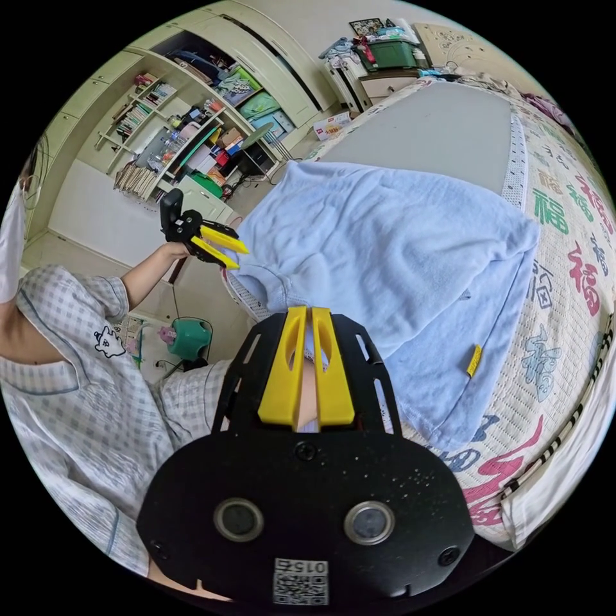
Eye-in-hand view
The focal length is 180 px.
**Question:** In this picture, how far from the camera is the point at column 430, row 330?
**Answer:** 22.6 centimeters.

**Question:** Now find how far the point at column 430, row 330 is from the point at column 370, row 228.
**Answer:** 19.4 centimeters.

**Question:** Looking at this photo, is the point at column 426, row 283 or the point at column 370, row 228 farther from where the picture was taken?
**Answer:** The point at column 370, row 228.

